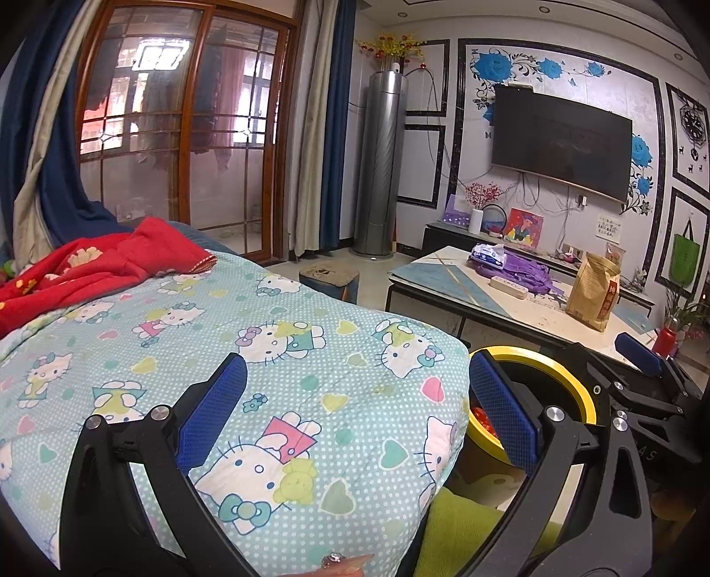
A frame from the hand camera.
Input: Of the two, point x=455, y=351 and point x=353, y=239, which is closest to the camera? Reply in plain English.
Output: Point x=455, y=351 is nearer.
Input: what depth is point x=492, y=148 at
In cm, please. No need to be exact. Reply in plain English.
Output: The depth is 185 cm.
Input: Estimate depth: point x=281, y=326. In cm, please. No need to be exact. Reply in plain English.
Output: The camera is 38 cm from point x=281, y=326.
Input: Estimate the camera's range to point x=139, y=410. In cm, please. No need to be exact. Reply in plain English.
Output: 19 cm.
